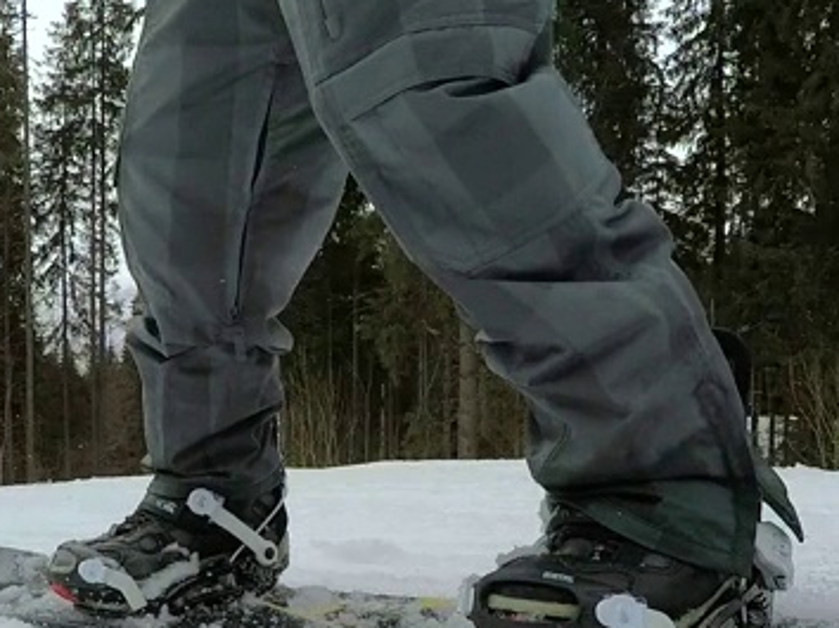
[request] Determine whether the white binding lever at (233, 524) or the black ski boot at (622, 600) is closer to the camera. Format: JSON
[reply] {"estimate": "black ski boot"}
